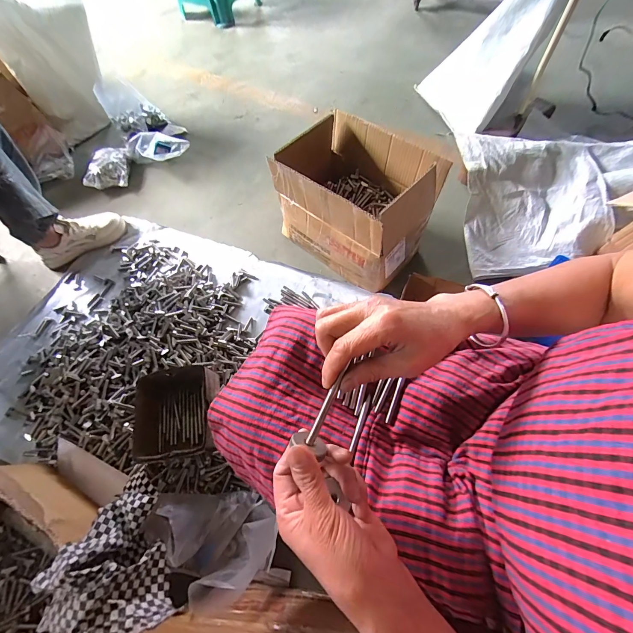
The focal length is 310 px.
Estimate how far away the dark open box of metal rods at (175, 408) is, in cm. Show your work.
Edges: (175, 367), (175, 455)
Actual span ~ 16.6 cm
Span in pixels = 455 - 367 = 88 px
Depth = focal length * actual span / span in pixels = 310 * 16.6 / 88 = 58.5 cm
